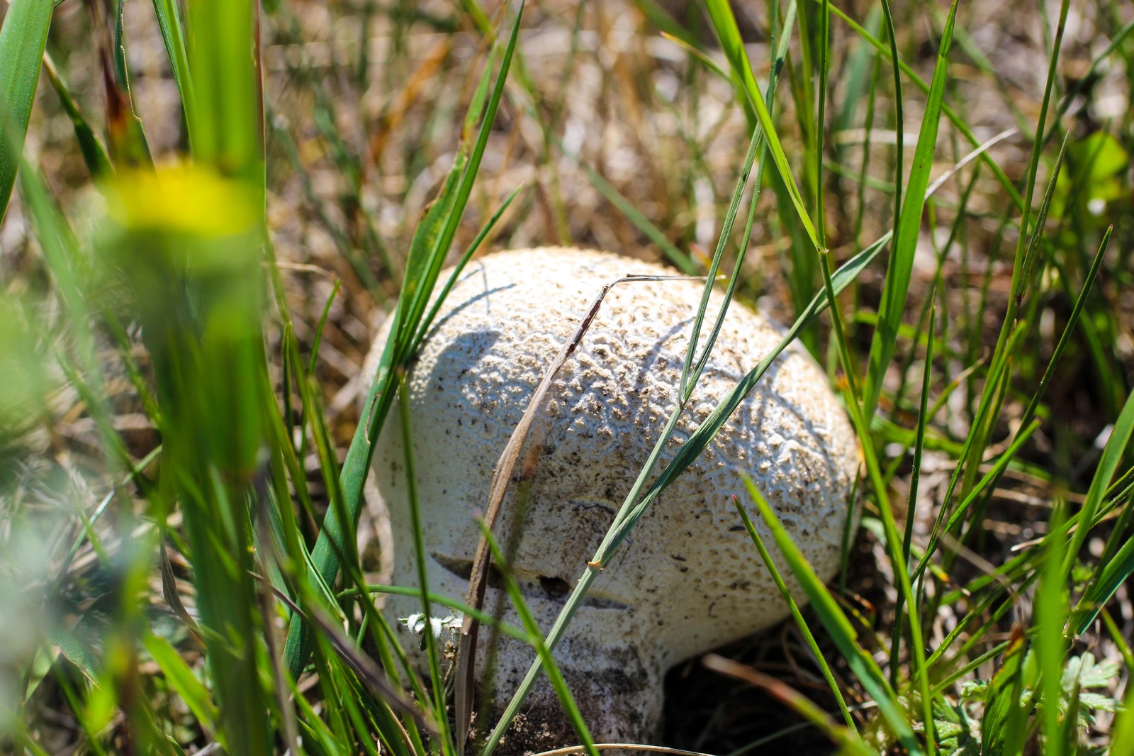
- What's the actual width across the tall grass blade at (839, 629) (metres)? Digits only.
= 0.004
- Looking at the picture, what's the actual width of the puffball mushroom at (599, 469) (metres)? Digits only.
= 0.100
